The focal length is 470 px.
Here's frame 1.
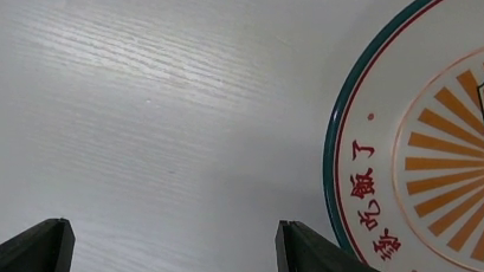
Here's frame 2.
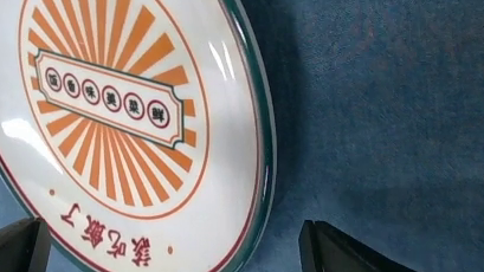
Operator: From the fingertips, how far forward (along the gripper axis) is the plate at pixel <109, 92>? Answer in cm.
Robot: 8.1 cm.
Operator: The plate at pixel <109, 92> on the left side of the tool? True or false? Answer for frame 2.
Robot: True.
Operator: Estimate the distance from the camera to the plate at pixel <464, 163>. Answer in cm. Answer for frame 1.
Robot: 24.3 cm.
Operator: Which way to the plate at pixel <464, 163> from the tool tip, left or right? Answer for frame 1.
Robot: Right.
